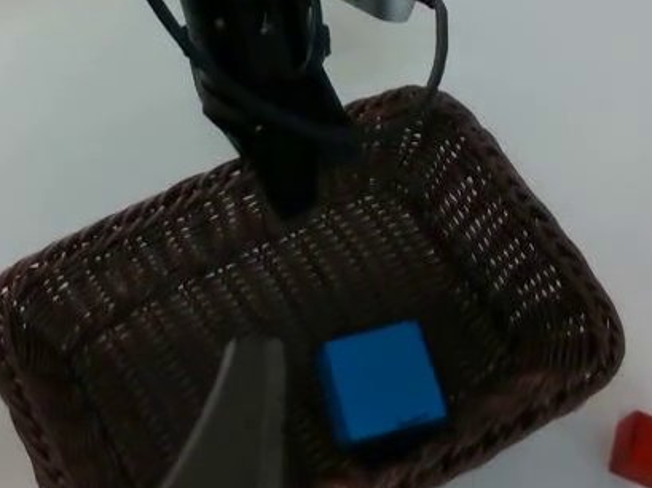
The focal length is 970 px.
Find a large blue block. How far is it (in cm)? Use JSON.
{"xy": [383, 383], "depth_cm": 48.7}
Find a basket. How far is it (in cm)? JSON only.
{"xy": [24, 292], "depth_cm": 49.8}
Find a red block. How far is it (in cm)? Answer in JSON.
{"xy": [646, 447], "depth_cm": 52.1}
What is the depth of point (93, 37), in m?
0.66
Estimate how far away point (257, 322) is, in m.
0.56
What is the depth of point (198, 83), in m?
0.47
